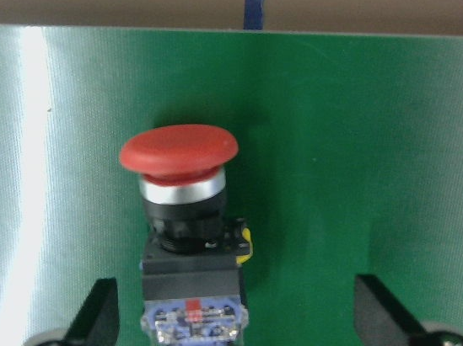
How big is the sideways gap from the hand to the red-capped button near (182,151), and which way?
0.7 inches left

